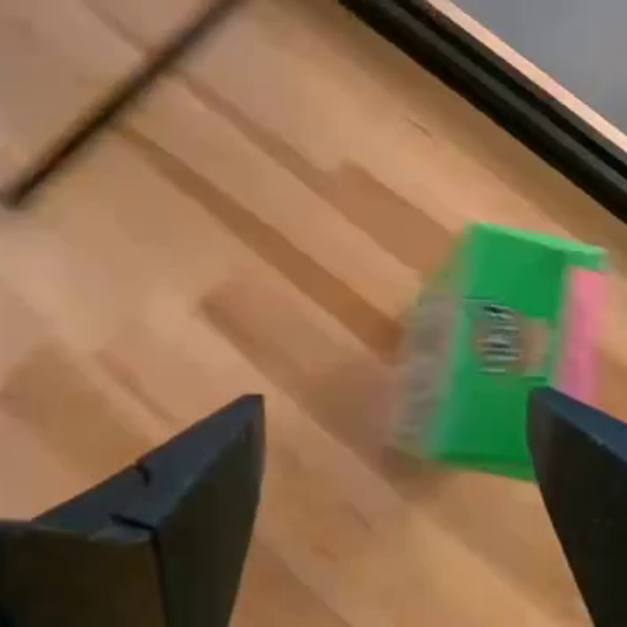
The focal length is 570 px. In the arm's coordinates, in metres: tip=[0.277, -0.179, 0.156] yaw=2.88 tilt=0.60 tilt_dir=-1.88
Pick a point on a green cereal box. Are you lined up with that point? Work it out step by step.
Green cereal box: pixel (502, 349)
Going straight down, the gripper lands at: (360, 434)
Error right in the picture ≈ 0.034 m
Error up in the picture ≈ 0.020 m
Picture right, in the arm's axes = (cos(yaw), sin(yaw)) = (cos(2.88), sin(2.88)) = (-0.966, 0.259)
Picture up, in the arm's axes = (-sin(yaw), cos(yaw)) = (-0.259, -0.966)
Move = error right × picture right + error up × picture up = 0.034 × (-0.966, 0.259) + 0.020 × (-0.259, -0.966) = (-0.038, -0.011) m
Target = tip + move = (0.277, -0.179) + (-0.038, -0.011) = (0.239, -0.190) m
Distance to move = √((-0.038)² + (-0.011)²) = 0.040 m
Lined up (within 0.02 m)? 0.040 ≥ 0.02, so no
